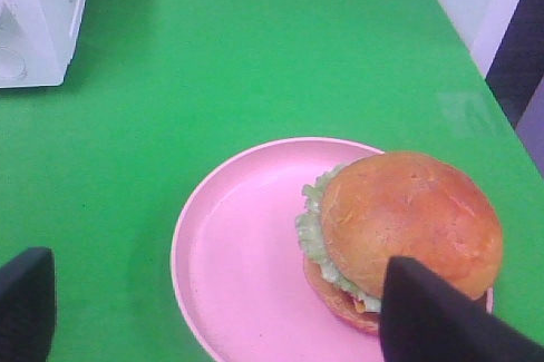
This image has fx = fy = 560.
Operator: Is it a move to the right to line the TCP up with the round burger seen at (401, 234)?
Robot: yes
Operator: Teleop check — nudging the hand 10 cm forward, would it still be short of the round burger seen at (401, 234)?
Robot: yes
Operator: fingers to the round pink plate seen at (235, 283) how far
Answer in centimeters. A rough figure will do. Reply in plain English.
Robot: I'd put it at 28 cm.
